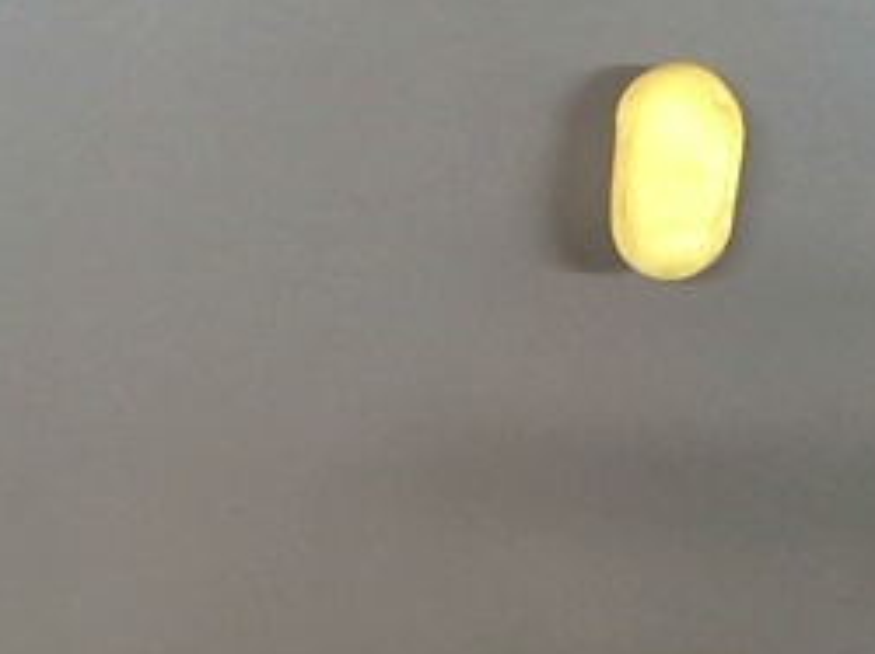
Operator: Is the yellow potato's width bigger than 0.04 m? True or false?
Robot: True
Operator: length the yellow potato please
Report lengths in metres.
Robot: 0.090
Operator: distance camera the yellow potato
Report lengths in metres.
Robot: 0.555
